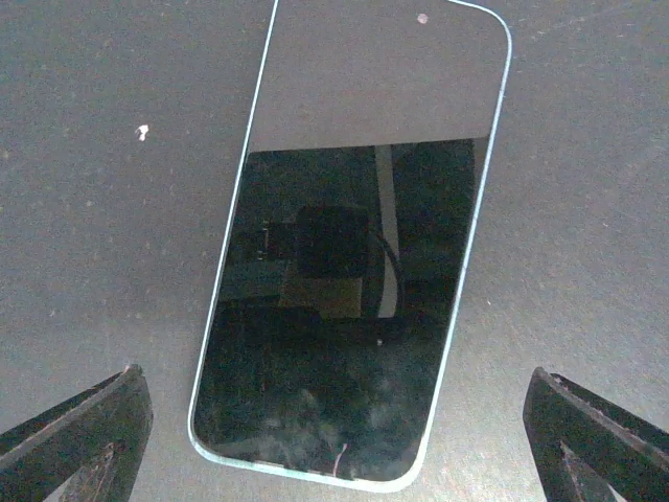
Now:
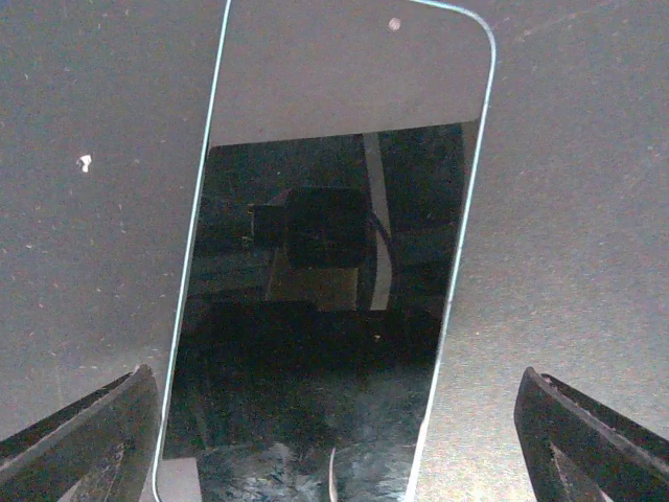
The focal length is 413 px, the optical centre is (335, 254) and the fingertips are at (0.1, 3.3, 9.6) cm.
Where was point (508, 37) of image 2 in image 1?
[524, 35]
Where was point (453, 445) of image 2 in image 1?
[459, 428]
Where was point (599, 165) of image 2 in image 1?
[604, 154]
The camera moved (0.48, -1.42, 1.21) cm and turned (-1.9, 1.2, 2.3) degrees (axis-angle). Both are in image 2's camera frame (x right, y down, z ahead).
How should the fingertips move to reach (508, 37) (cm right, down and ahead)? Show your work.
In image 1: (524, 35)
Lens distortion: small
Without the rotation = (524, 35) rotated by (1.9, -1.2, -2.3) degrees = (508, 12)
Shift in y = 12 - 37 = -25 px
Pixels from centre = 12 - 254 = -242 px
Depth = (focal length · move down - pixels from centre · move ahead) / shift = (413 · (-1.42) - (-242) · 1.21) / (-25) = (-586.46 - (-292.82)) / (-25) = -293.64 / (-25) = 11.7 cm
Right of the camera = (x - centre x) · depth / focal length = (508 - 335) · 11.7 / 413 = 4.9 cm
Down from the camera = (y - centre y) · depth / focal length = (37 - 254) · 11.7 / 413 = -6.1 cm
Offset = (right, down, depth) - fingertips = (4.9, -6.1, 11.7) - (0.1, 3.3, 9.6) = (4.8, -9.4, 2.1) cm
Would the fingertips close on that exact spot? no
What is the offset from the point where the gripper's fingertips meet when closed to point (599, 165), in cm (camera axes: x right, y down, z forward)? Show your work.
In image 1: (604, 154)
Lens distortion: small
Without the rotation = (604, 154) rotated by (1.9, -1.2, -2.3) degrees = (590, 130)
Shift in y = 130 - 165 = -35 px
Pixels from centre = 130 - 254 = -124 px
Depth = (focal length · move down - pixels from centre · move ahead) / shift = (413 · (-1.42) - (-124) · 1.21) / (-35) = (-586.46 - (-150.04)) / (-35) = -436.42 / (-35) = 12.5 cm
Right of the camera = (x - centre x) · depth / focal length = (599 - 335) · 12.5 / 413 = 8.0 cm
Down from the camera = (y - centre y) · depth / focal length = (165 - 254) · 12.5 / 413 = -2.7 cm
Offset = (right, down, depth) - fingertips = (8.0, -2.7, 12.5) - (0.1, 3.3, 9.6) = (7.9, -6.0, 2.9) cm
Would the fingertips close on that exact spot? no
